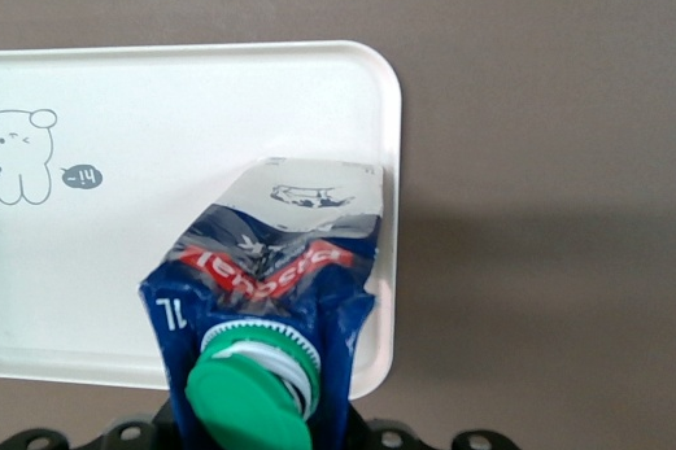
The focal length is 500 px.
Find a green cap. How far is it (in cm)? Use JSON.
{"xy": [244, 405], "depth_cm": 10.8}
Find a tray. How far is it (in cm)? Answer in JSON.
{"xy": [74, 160], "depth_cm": 32.3}
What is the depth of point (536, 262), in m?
0.299
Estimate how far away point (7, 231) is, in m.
0.338
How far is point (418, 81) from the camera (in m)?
0.290
